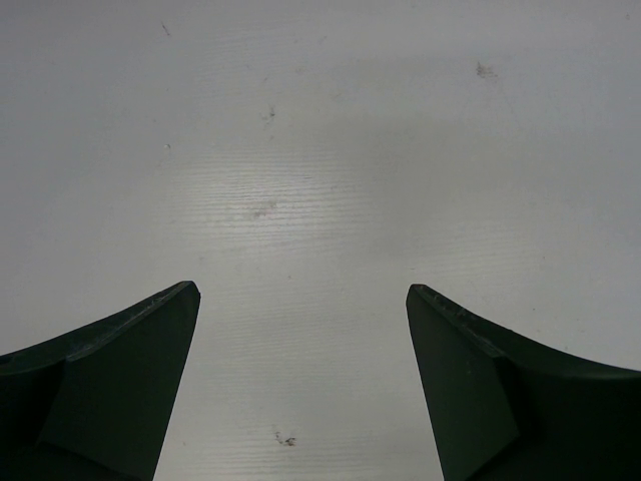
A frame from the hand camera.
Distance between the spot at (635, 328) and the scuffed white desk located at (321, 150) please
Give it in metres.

0.293

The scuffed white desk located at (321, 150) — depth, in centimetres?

33.9

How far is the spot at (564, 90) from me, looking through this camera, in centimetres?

33.9

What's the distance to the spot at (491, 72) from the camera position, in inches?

13.5

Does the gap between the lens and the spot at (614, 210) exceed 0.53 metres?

no

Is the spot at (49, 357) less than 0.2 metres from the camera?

yes

